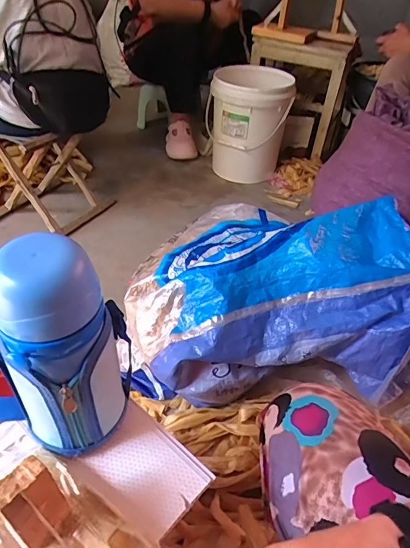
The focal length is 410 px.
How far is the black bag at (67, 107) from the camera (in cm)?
107.1
